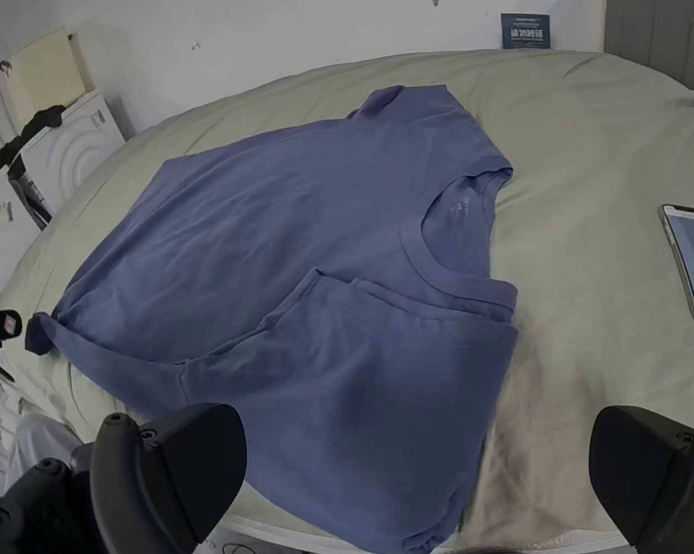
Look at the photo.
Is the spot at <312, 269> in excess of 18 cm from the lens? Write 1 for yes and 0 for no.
1
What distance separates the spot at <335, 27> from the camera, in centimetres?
89.3 cm
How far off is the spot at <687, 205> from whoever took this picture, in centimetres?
18.6 cm
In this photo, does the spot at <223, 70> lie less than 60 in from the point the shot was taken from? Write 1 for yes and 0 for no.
1
